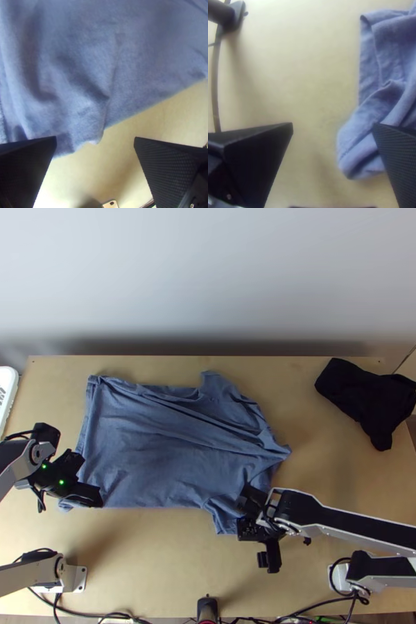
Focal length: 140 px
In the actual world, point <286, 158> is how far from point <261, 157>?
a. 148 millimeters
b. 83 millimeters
b. 83 millimeters
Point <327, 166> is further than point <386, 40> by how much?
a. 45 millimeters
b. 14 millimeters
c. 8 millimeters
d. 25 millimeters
a. 45 millimeters
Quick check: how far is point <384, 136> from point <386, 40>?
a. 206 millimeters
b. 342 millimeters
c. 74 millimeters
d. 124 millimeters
c. 74 millimeters
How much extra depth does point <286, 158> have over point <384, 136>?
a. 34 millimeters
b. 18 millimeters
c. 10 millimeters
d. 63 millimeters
d. 63 millimeters
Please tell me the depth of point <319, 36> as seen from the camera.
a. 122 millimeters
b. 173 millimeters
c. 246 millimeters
a. 122 millimeters
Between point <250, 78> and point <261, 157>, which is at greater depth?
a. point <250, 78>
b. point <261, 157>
a. point <250, 78>
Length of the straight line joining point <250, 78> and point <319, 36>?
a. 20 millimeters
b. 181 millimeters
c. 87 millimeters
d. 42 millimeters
c. 87 millimeters
